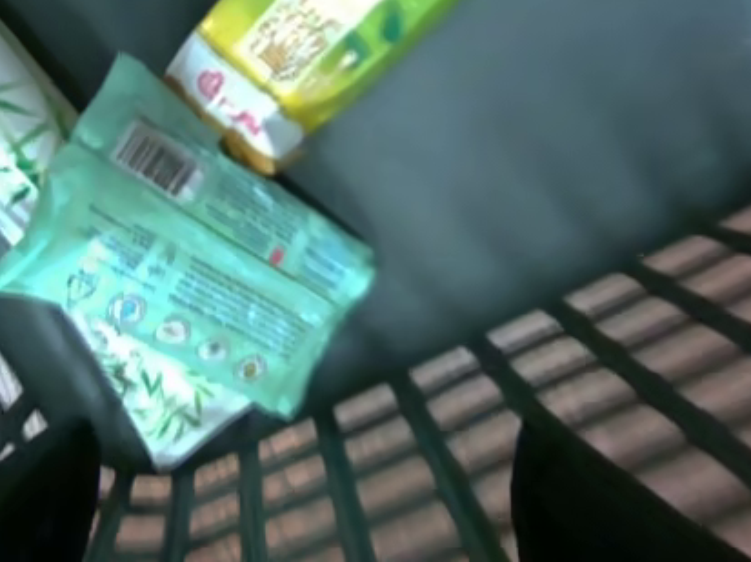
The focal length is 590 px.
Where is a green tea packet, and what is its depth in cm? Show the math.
Location: (171, 246)
Opposite edges: (50, 167), (333, 331)
Span in pixels = √((333 - 50)² + (331 - 167)²) = 327 px
Physical span ≈ 12.2 cm
Distance from the camera = focal length × physical span / span in pixels = 590 × 12.2 / 327 = 22.0 cm
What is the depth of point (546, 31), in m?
0.243
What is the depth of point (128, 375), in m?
0.236
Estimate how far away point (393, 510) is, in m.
0.198
